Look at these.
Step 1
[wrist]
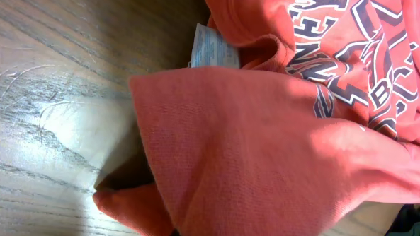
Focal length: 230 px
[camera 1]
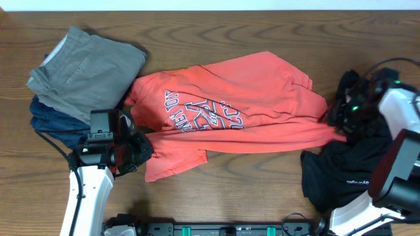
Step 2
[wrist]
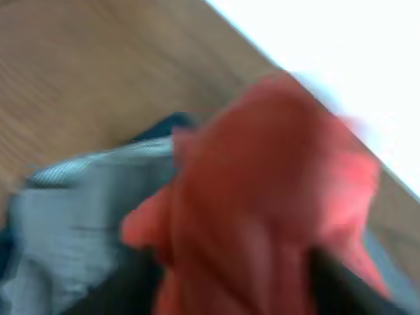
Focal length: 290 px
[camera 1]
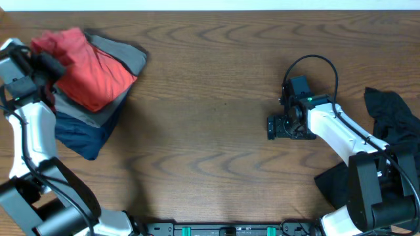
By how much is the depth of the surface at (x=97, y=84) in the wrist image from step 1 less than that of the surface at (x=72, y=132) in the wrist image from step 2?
128 mm
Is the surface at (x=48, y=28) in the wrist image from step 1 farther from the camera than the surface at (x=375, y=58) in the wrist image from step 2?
no
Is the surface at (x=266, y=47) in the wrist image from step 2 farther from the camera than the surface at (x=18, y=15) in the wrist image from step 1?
yes
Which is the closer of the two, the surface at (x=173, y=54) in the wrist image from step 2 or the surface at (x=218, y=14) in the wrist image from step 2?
the surface at (x=173, y=54) in the wrist image from step 2
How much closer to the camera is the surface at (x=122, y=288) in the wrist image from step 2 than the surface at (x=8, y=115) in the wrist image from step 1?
69 mm
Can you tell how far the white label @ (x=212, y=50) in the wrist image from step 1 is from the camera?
163 mm
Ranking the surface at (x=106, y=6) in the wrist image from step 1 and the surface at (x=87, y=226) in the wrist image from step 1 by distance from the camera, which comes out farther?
the surface at (x=87, y=226) in the wrist image from step 1
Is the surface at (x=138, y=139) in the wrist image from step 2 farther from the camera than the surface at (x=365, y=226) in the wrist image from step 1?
no
